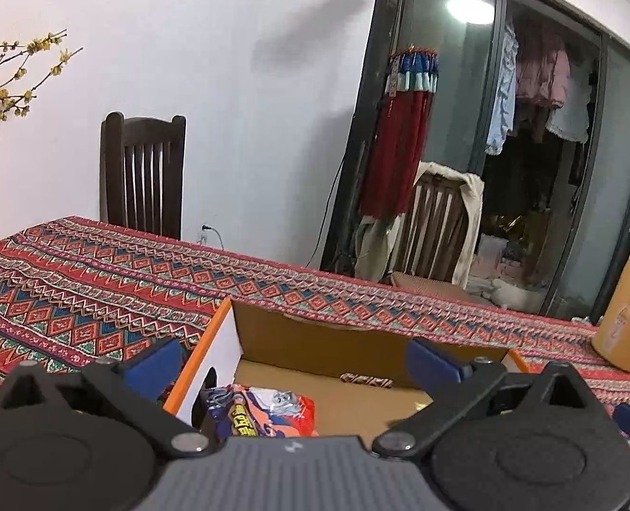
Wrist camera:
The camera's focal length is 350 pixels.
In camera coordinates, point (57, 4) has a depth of 38.9 cm.
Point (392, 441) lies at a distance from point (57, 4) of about 76.4 cm.
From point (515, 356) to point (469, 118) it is 188.8 cm.
